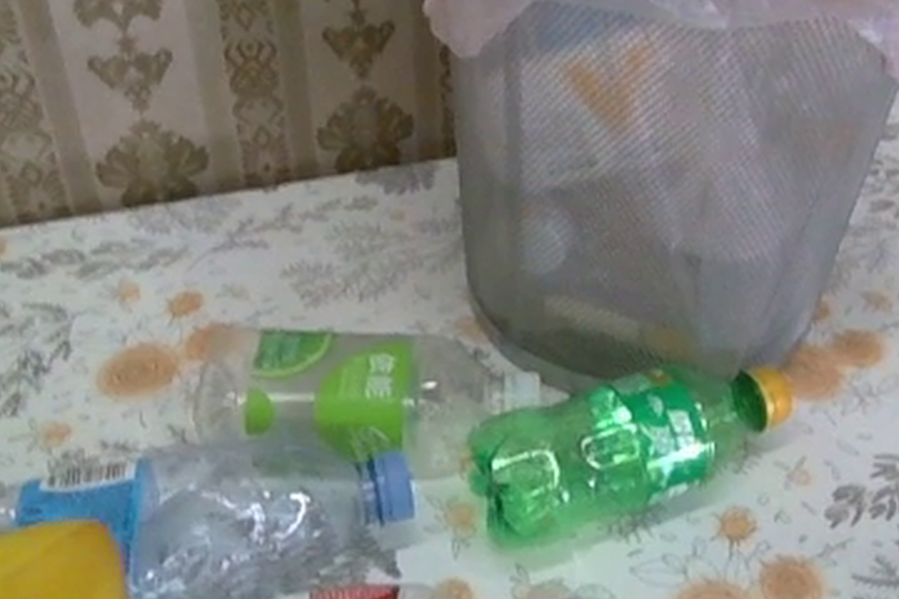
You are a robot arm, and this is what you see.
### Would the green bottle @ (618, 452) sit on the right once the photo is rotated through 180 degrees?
no

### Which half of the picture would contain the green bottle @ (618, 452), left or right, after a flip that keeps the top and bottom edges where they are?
left

